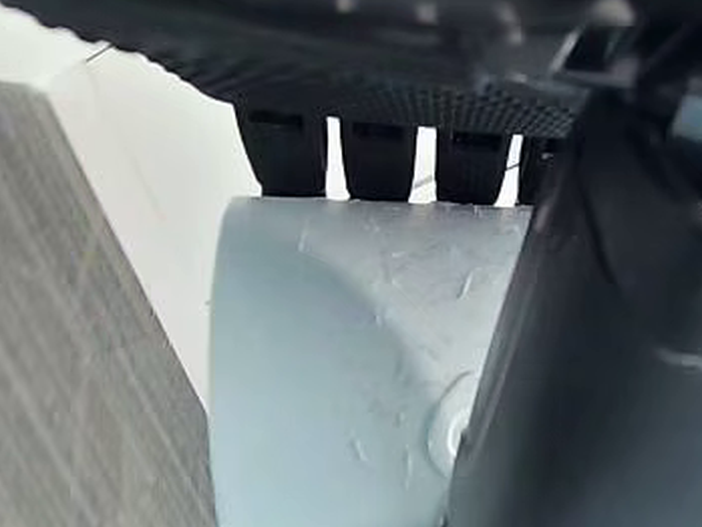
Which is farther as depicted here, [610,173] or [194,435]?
[194,435]

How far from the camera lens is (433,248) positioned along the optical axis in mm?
108

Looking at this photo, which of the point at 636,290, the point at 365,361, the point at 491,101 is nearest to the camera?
the point at 636,290

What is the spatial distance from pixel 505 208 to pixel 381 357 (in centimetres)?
3.9

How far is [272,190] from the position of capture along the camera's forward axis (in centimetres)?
13.0

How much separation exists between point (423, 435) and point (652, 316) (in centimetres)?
5.8

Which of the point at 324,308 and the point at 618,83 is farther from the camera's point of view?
the point at 324,308

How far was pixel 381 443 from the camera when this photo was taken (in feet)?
0.33

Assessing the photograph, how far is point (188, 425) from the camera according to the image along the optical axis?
1.01m

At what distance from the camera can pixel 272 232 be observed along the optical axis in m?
0.11

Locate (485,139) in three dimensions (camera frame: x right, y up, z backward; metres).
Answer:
(0.025, 0.023, -0.110)

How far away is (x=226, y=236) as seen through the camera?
11.4 centimetres

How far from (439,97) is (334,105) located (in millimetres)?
17

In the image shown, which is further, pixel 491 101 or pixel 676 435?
pixel 491 101

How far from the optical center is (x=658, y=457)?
0.05 meters

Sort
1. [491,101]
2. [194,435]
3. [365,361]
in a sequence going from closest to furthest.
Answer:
[491,101], [365,361], [194,435]

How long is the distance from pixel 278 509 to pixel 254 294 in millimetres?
36

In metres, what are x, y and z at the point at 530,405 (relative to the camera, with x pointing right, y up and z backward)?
(0.018, -0.015, -0.060)

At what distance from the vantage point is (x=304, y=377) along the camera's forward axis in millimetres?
104

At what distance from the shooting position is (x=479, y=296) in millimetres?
102

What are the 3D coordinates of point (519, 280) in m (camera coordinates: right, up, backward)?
(0.018, -0.002, -0.065)
